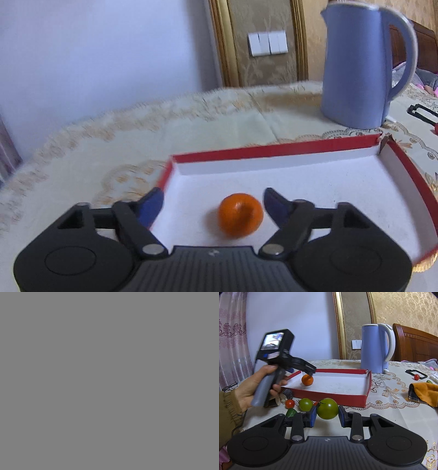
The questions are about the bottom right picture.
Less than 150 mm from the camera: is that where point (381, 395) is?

No

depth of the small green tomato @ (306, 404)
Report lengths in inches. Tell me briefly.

The small green tomato @ (306, 404) sits 9.3 in from the camera.

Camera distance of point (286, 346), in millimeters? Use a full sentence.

The estimated depth of point (286, 346) from the camera is 200 mm.

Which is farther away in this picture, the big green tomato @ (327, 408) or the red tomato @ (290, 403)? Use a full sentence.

Of the two, the big green tomato @ (327, 408) and the red tomato @ (290, 403), the farther is the red tomato.

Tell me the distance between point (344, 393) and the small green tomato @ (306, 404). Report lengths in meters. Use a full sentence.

The Euclidean distance from point (344, 393) to the small green tomato @ (306, 404) measures 0.130 m.

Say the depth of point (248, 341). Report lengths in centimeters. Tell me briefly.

The camera is separated from point (248, 341) by 104.6 cm.

